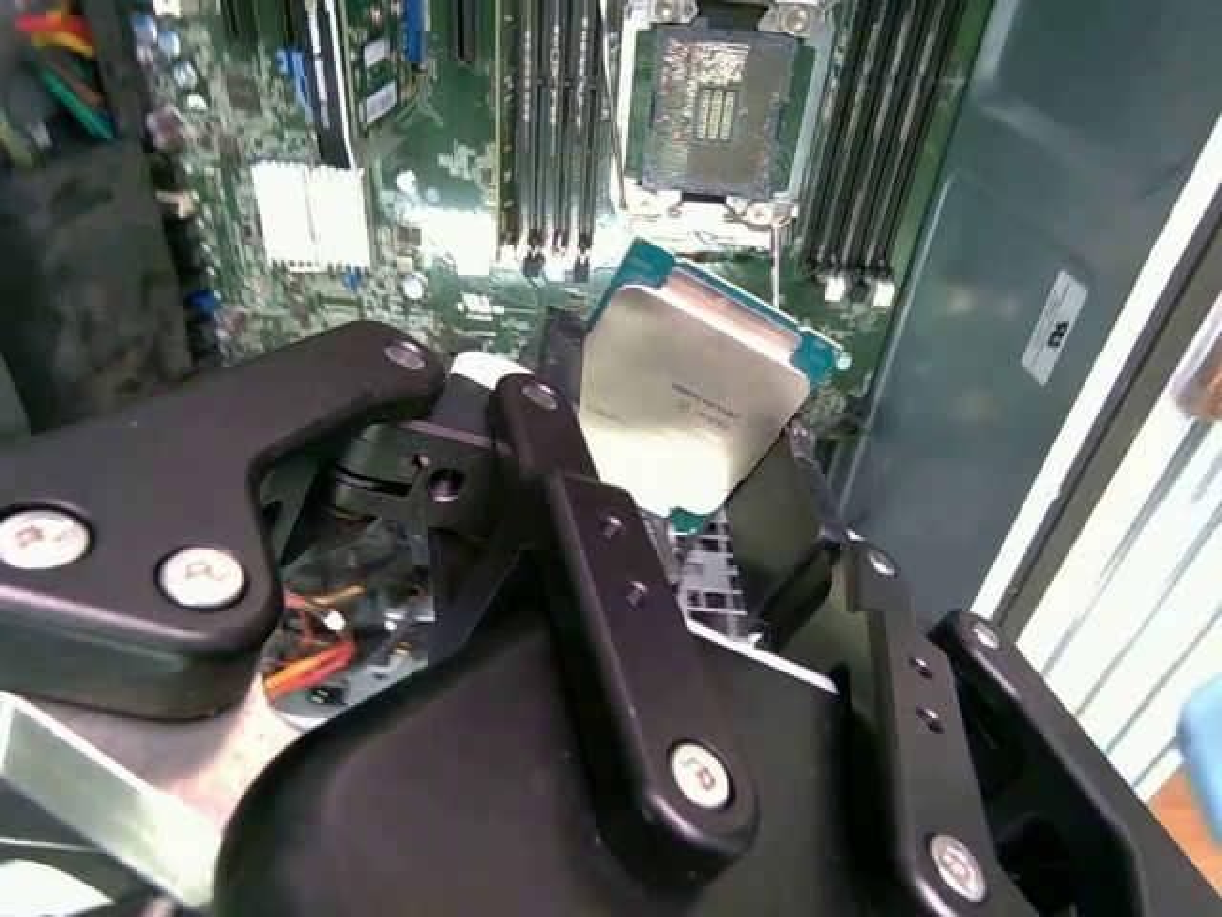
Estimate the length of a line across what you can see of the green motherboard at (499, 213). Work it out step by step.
True size ≈ 30.5 cm
Opposite edges: (189, 213), (925, 213)
Size in the image = 925 - 189 = 736 px
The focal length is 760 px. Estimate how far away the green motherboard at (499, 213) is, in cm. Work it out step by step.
Distance = focal length · true size / size in the image = 760 · 30.5 / 736 = 31.5 cm
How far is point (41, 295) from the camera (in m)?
0.235
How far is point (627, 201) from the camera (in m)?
0.304
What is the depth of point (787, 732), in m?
0.082
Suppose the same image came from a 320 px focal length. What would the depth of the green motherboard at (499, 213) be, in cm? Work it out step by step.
Distance = focal length · true size / size in the image = 320 · 30.5 / 736 = 13.3 cm
